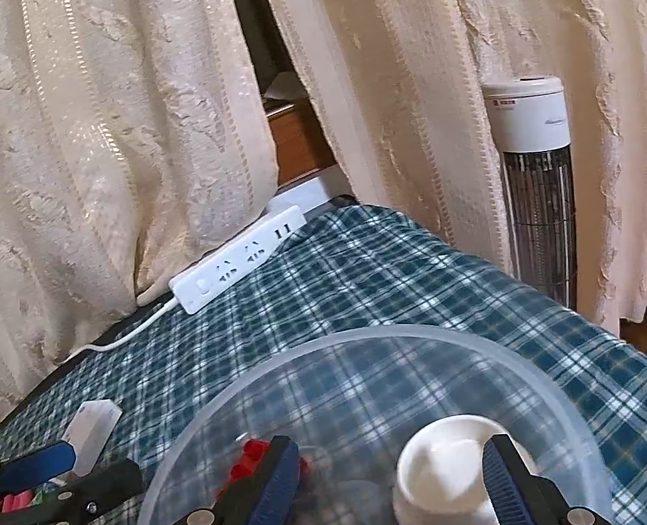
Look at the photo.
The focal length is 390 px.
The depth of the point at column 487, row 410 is 7 inches.
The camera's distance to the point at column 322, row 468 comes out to 7 inches.
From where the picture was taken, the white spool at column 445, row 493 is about 5 inches away.
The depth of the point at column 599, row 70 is 19 inches.
